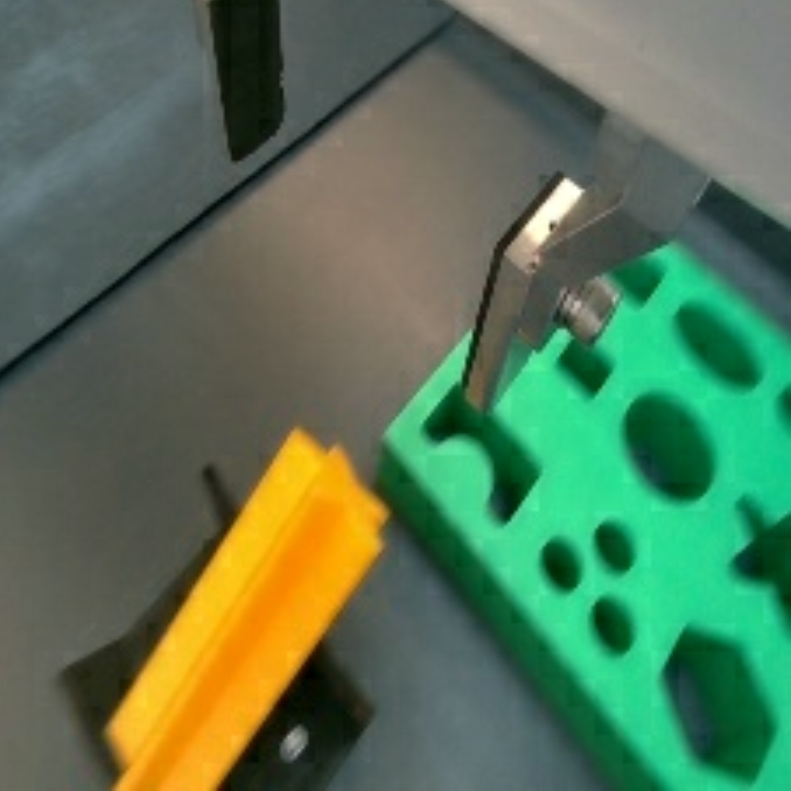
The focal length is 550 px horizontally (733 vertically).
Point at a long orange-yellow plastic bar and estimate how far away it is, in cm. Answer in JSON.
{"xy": [306, 533], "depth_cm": 21.9}
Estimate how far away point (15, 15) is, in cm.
37.1
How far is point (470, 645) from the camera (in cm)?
31.9
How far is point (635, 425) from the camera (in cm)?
35.6
